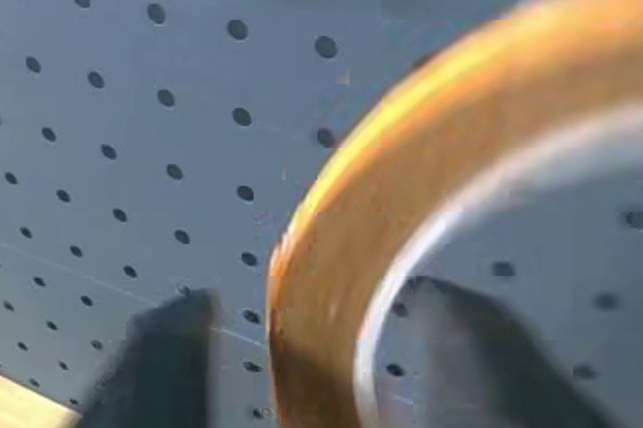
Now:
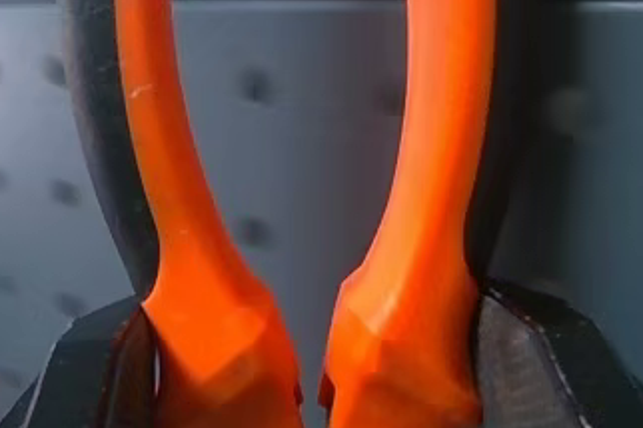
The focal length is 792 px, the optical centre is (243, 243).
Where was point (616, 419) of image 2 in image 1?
on the gripper
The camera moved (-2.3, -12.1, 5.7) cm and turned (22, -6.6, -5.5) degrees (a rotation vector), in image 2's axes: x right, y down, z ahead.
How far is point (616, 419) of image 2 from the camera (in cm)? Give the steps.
Match in image 1: it moves with the camera, so can't triangulate
Depth by eye ~ 6.8 cm
